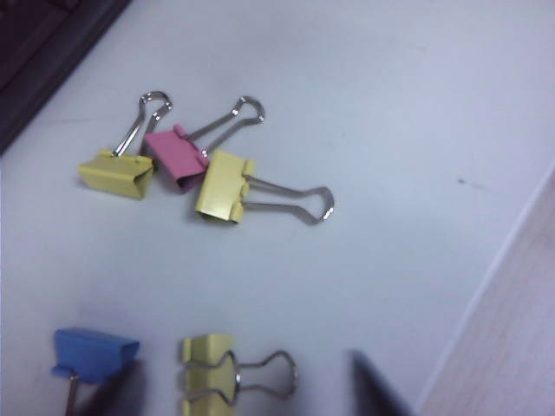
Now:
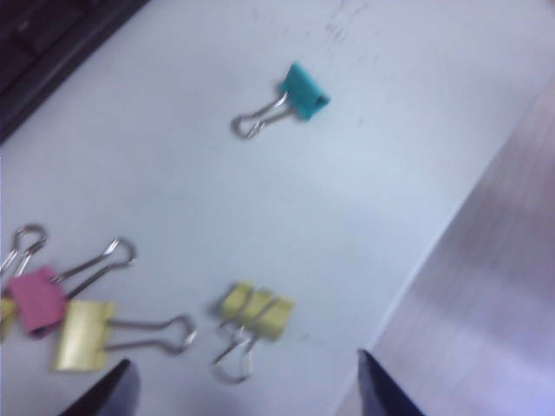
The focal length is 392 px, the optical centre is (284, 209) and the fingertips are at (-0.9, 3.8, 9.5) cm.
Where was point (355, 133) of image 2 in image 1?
out of view
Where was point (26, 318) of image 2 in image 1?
[170, 168]
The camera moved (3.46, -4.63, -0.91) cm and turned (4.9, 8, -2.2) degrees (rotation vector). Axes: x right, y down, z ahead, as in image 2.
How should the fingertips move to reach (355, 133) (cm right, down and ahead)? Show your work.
In image 1: out of view, so can't triangulate
Estimated depth ~ 19.8 cm
Right of the camera = (x - centre x) * depth / focal length = (355 - 284) * 19.8 / 392 = 3.6 cm
Down from the camera = (y - centre y) * depth / focal length = (133 - 209) * 19.8 / 392 = -3.8 cm
From the fingertips = (right, down, depth) - fingertips = (3.6, -3.8, 19.8) - (-0.9, 3.8, 9.5) = (4.5, -7.6, 10.3) cm
Between the fingers? no
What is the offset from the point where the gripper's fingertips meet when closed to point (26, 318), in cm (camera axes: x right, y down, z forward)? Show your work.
In image 1: (170, 168)
Lens distortion: small
Corrected for the turn = (170, 168) rotated by (-4.9, -8, 2.2) degrees = (110, 195)
Shift in y = 195 - 318 = -123 px
Pixels from centre = 195 - 209 = -14 px
Depth = (focal length * move down - pixels from centre * move ahead) / shift = (392 * (-4.63) - (-14) * (-0.91)) / (-123) = (-1814.96 - 12.74) / (-123) = -1827.7 / (-123) = 14.9 cm
Right of the camera = (x - centre x) * depth / focal length = (26 - 284) * 14.9 / 392 = -9.8 cm
Down from the camera = (y - centre y) * depth / focal length = (318 - 209) * 14.9 / 392 = 4.1 cm
From the fingertips = (right, down, depth) - fingertips = (-9.8, 4.1, 14.9) - (-0.9, 3.8, 9.5) = (-8.9, 0.3, 5.4) cm
Between the fingers? no
